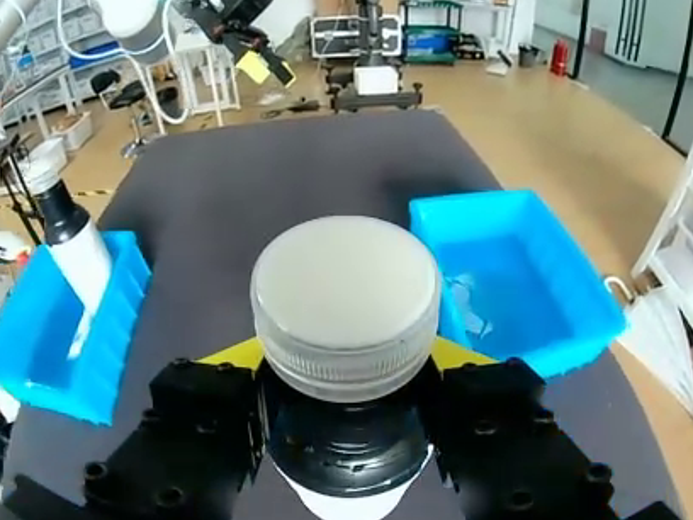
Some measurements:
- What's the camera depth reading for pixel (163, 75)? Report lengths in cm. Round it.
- 318 centimeters
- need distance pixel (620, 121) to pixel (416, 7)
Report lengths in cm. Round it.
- 268 centimeters
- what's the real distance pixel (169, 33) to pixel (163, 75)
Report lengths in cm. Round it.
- 360 centimeters
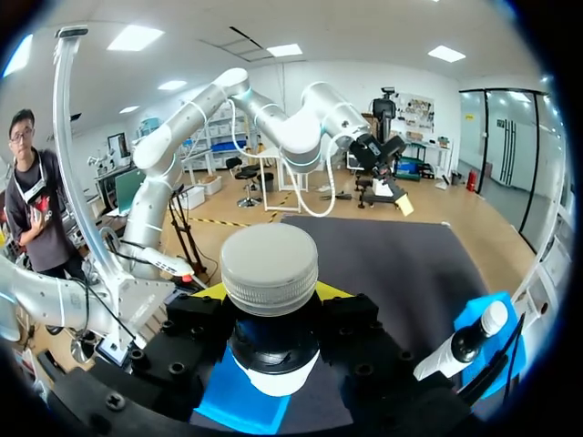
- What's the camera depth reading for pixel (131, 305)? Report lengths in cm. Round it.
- 33 centimeters
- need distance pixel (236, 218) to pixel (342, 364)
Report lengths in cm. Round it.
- 235 centimeters
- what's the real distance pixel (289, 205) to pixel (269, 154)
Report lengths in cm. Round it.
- 73 centimeters
